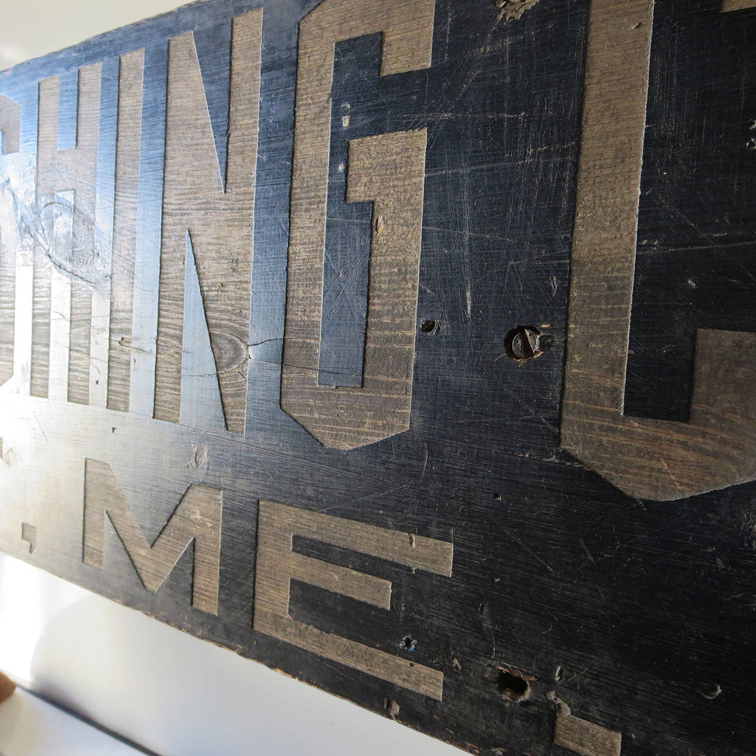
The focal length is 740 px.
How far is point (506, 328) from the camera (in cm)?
25.7
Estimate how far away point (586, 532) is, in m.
0.248
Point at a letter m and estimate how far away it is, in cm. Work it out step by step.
Location: (169, 540)
Opposite edges: (85, 497), (219, 566)
Apparent size = √((219 − 85)² + (566 − 497)²) = 151 px
Real size ≈ 6.7 cm
Distance = focal length × real size ÷ apparent size = 740 × 6.7 ÷ 151 = 32.8 cm
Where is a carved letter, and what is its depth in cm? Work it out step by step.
Location: (208, 218)
Opposite edges: (227, 427), (239, 16)
Apparent size = √((239 − 227)² + (427 − 16)²) = 411 px
Real size ≈ 17.4 cm
Distance = focal length × real size ÷ apparent size = 740 × 17.4 ÷ 411 = 31.3 cm
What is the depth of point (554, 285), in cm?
25.0
